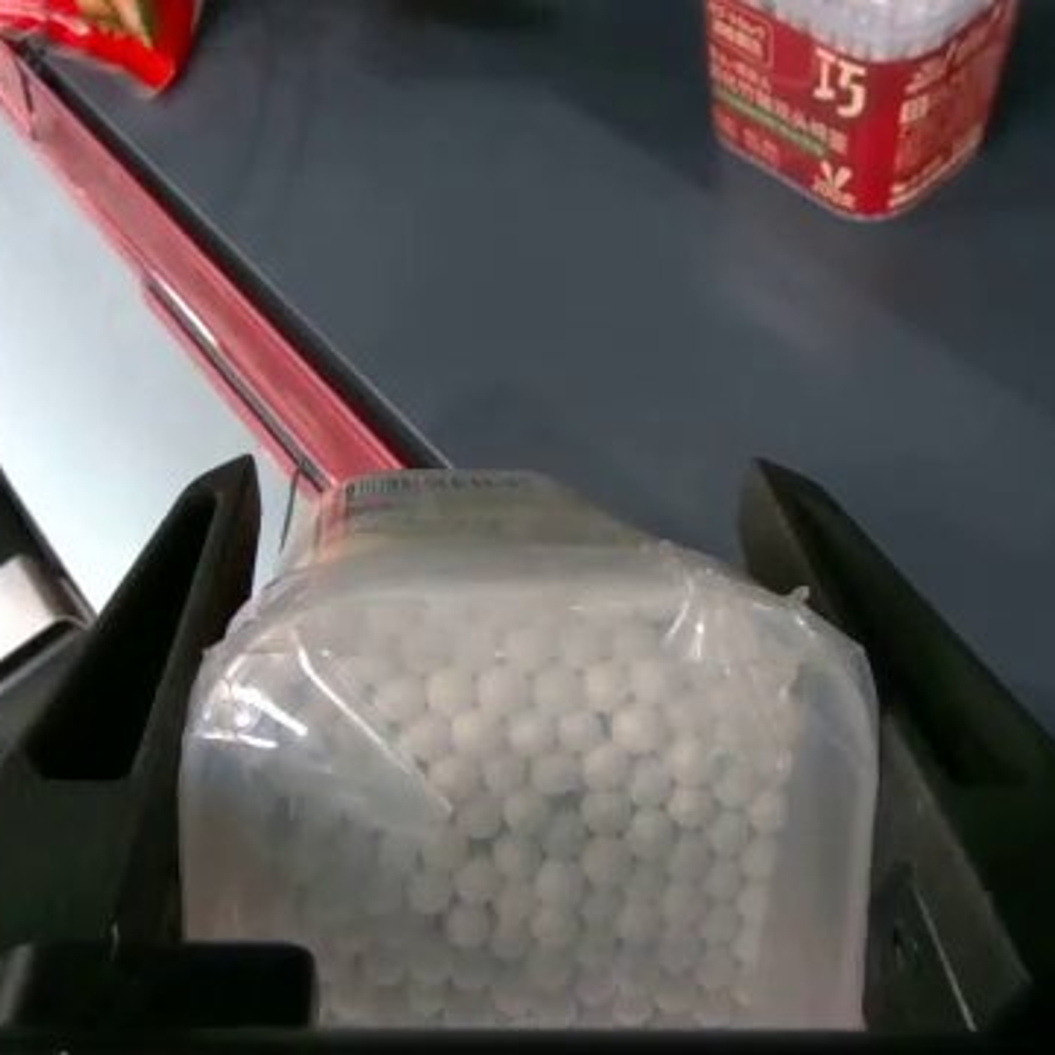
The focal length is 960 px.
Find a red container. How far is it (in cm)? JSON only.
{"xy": [865, 127], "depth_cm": 27.8}
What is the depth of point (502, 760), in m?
0.08
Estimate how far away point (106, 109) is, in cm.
46.5
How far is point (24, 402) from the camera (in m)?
1.73
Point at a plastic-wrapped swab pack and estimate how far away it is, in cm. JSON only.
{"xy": [531, 731], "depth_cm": 8.2}
